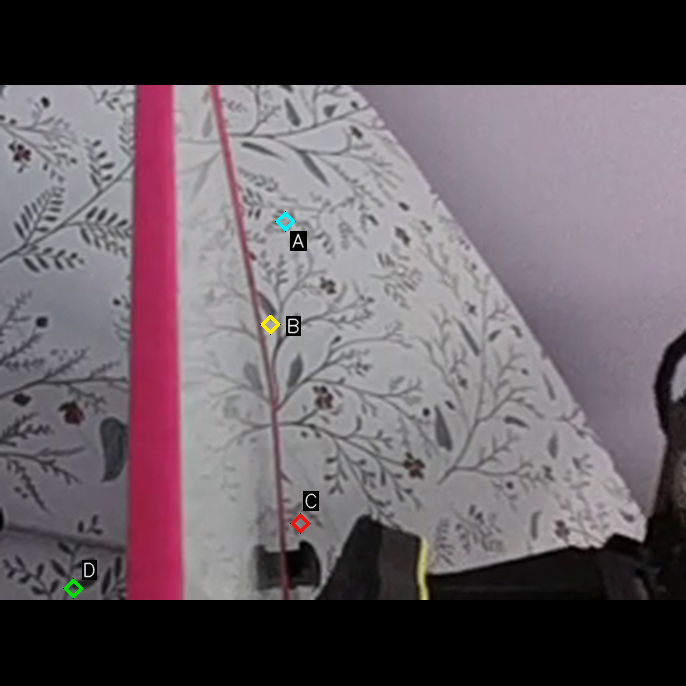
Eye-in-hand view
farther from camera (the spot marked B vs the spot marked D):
The spot marked B
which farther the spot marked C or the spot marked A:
The spot marked A
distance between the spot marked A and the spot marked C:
8.3 inches
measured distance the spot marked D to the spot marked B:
8.3 inches
